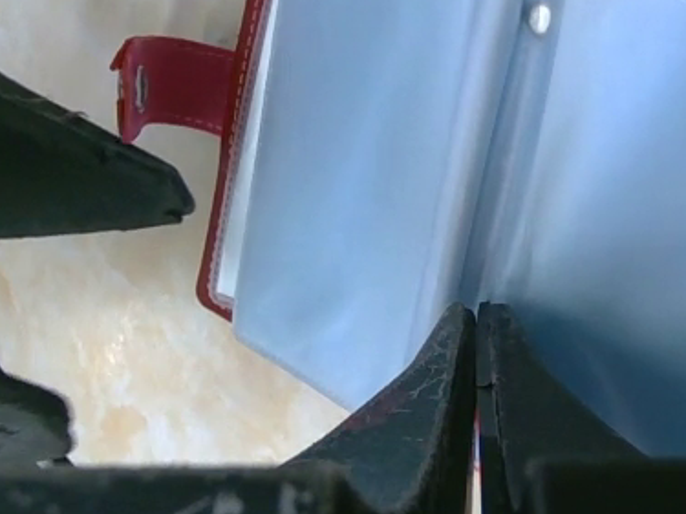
> What's the camera's distance to pixel [121, 4]? Reply in plain English.
The scene depth at pixel [121, 4] is 23.2 cm.
> the depth at pixel [15, 33]? Reply in plain English.
The estimated depth of pixel [15, 33] from the camera is 27.3 cm.
> How far into the scene is pixel [141, 216], counting from the camera? Reply in plain English.
Relative to the camera, pixel [141, 216] sits at a depth of 18.6 cm.
> I'm trying to tell which is farther from the camera, pixel [491, 88] or pixel [260, 154]. Reply in plain English.
Depth comparison of pixel [491, 88] and pixel [260, 154]: the farther is pixel [260, 154].
> Would you say pixel [242, 81] sits under 25 cm away from the camera?
Yes.
